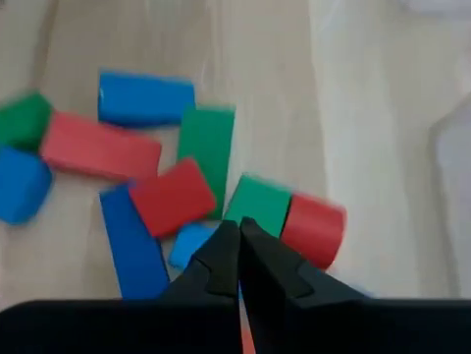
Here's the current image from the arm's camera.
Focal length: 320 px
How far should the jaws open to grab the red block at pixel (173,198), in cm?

About 3.8 cm.

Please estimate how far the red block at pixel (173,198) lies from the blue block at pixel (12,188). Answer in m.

Looks like 0.091 m.

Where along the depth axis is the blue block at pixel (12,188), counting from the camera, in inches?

I'd estimate 6.9 in.

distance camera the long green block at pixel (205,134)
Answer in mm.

Roughly 184 mm from the viewpoint.

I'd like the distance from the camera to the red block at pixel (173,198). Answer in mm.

Roughly 167 mm from the viewpoint.

